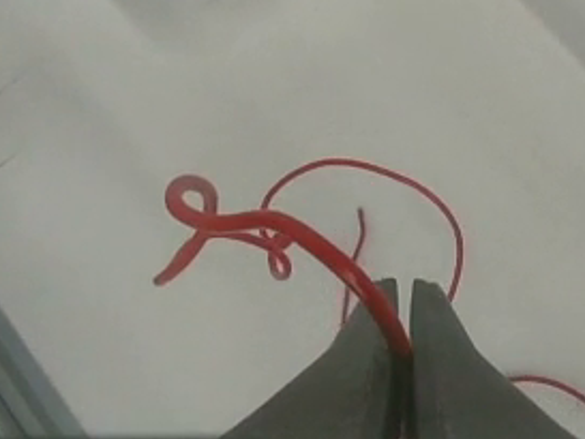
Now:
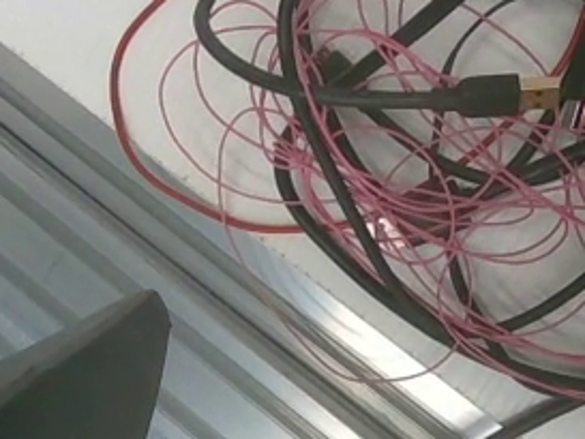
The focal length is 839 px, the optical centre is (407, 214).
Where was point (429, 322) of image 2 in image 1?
out of view
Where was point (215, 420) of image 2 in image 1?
out of view
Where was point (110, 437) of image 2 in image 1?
on the gripper
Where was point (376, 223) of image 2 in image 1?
out of view
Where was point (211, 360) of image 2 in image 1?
out of view
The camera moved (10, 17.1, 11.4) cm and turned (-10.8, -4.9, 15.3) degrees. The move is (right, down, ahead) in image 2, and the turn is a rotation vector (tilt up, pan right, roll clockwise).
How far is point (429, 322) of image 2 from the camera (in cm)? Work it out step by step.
Match in image 1: out of view, so can't triangulate
Depth ≈ 33.4 cm
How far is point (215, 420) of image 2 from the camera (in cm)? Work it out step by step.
Match in image 1: out of view, so can't triangulate
Depth ≈ 36.6 cm
